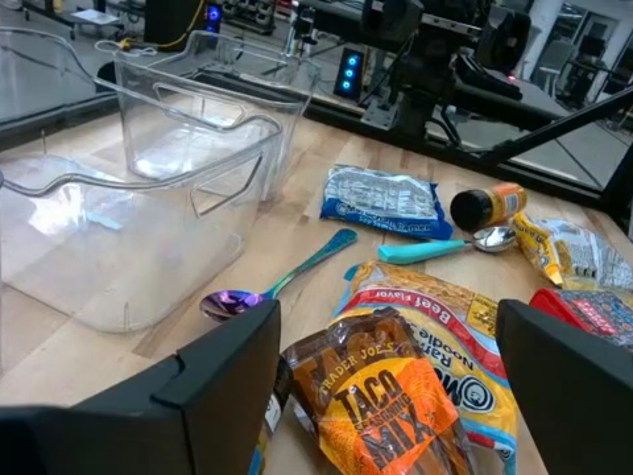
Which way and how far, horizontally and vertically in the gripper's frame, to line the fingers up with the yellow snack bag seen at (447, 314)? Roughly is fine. 5 cm right / 8 cm down
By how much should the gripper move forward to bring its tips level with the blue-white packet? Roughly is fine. 35 cm
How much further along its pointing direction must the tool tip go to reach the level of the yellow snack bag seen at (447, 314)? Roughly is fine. 15 cm
